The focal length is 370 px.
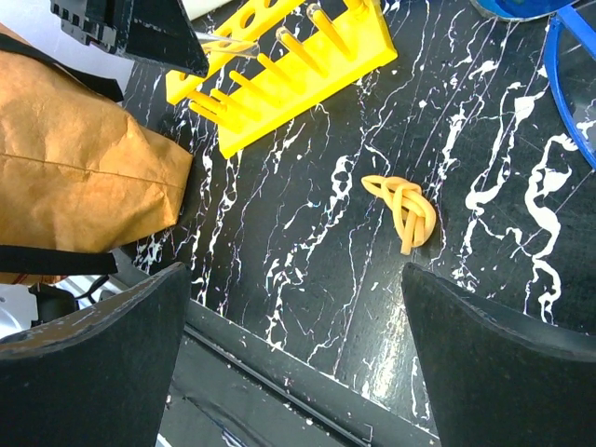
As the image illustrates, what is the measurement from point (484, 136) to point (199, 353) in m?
0.373

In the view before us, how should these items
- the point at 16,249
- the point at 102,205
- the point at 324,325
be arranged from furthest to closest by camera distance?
the point at 102,205, the point at 16,249, the point at 324,325

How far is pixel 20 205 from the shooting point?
43.4cm

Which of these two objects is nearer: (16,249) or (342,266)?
(342,266)

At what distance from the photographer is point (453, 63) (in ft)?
1.023

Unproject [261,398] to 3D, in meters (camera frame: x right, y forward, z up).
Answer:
(-0.041, 0.365, -0.171)

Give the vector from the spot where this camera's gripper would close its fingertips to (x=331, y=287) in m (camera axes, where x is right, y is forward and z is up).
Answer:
(0.029, 0.193, -0.037)

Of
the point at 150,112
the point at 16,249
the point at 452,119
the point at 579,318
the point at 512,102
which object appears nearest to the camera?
the point at 579,318

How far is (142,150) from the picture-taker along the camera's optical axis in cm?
47.0

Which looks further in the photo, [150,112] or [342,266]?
[150,112]

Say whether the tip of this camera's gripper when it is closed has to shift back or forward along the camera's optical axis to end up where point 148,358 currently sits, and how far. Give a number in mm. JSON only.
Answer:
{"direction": "back", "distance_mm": 42}

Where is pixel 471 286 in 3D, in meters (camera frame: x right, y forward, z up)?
(0.126, 0.270, -0.044)

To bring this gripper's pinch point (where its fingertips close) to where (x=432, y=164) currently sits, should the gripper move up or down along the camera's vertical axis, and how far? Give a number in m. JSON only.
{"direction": "up", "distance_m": 0.072}

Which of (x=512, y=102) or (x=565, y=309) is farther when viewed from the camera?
(x=512, y=102)

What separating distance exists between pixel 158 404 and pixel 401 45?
14.01 inches

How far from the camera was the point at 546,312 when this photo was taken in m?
0.240

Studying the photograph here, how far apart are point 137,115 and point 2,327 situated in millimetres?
409

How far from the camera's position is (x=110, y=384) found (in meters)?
0.086

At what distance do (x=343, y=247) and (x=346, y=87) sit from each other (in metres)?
0.167

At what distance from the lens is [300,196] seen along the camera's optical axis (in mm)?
385

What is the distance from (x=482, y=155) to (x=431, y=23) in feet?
0.463

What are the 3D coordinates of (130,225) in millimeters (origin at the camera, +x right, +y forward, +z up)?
(-232, 494, 2)

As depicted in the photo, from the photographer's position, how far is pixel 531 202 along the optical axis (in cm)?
25.7

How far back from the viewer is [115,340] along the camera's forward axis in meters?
0.089

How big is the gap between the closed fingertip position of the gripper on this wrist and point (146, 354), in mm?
64

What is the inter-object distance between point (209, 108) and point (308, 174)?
0.166 m

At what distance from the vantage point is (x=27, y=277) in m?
0.446
